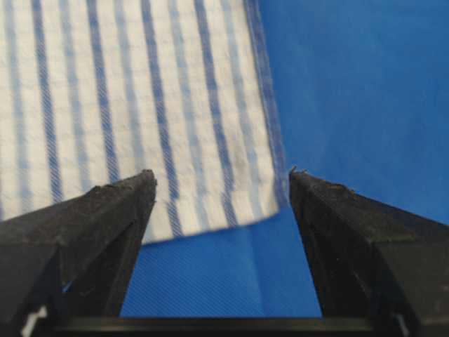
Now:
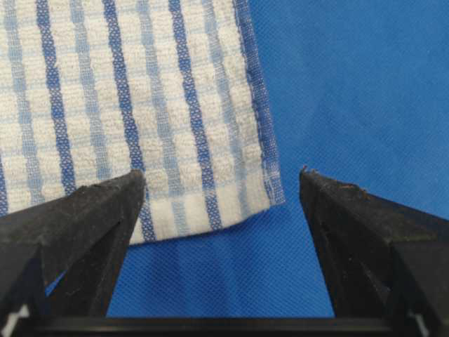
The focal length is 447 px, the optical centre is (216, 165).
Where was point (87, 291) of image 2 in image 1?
on the gripper
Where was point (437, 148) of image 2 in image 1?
[432, 185]
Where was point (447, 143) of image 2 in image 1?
[441, 181]
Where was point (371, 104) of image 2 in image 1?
[376, 146]
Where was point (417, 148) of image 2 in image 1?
[415, 185]
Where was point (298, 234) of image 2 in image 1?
hidden
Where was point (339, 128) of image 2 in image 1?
[349, 166]
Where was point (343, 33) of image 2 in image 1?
[352, 86]
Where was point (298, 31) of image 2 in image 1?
[314, 83]
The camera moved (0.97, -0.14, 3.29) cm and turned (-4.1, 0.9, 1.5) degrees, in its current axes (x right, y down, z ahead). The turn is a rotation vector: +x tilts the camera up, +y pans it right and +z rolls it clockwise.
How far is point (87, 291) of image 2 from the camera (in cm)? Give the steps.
In image 1: it moves with the camera, so can't triangulate
Depth ≈ 12.8 cm
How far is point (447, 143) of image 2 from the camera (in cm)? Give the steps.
In image 1: (441, 181)
Lens distortion: small
Corrected for the turn = (441, 181) rotated by (4.1, -0.9, -1.5) degrees = (432, 143)
Shift in x = 432 - 447 = -15 px
Pixels from centre = 432 - 216 = 216 px
Depth = (focal length × move right - pixels from centre × move ahead) / shift = (447 × 0.97 - 216 × 3.29) / (-15) = (433.59 - 710.64) / (-15) = -277.05 / (-15) = 18.5 cm
